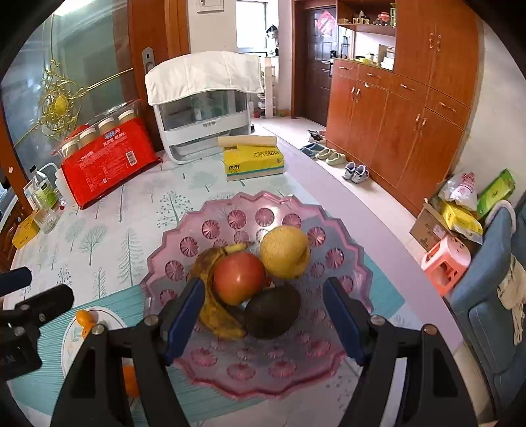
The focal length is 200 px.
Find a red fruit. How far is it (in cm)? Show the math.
Position in the image: (240, 276)
Endpoints: (214, 289), (262, 263)
Size in the image = √((262 - 214)² + (289 - 263)²) = 55 px
True size ≈ 6.6 cm
Distance from the camera = focal length · true size / size in the image = 200 · 6.6 / 55 = 24.0 cm
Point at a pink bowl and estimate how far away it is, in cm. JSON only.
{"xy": [249, 367], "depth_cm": 17.3}
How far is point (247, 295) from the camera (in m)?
0.223
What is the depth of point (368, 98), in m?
1.326
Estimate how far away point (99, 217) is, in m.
0.389
